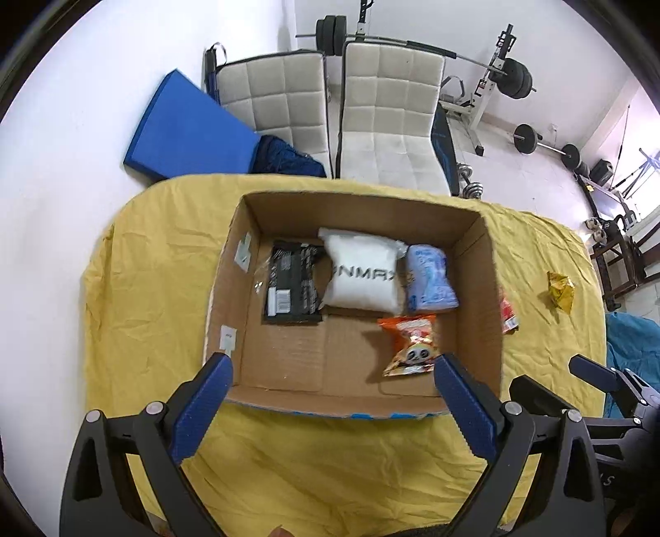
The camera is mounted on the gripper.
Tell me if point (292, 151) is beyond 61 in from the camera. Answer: No
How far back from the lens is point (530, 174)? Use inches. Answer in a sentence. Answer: The z-distance from the camera to point (530, 174) is 59 in.
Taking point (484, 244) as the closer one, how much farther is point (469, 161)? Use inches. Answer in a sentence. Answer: Relative to point (484, 244), point (469, 161) is further back by 47 in.
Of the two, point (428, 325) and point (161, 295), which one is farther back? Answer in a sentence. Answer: When point (428, 325) and point (161, 295) are compared by camera distance, the farther is point (161, 295).
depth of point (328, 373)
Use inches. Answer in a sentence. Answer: In camera coordinates, point (328, 373) has a depth of 13 in.
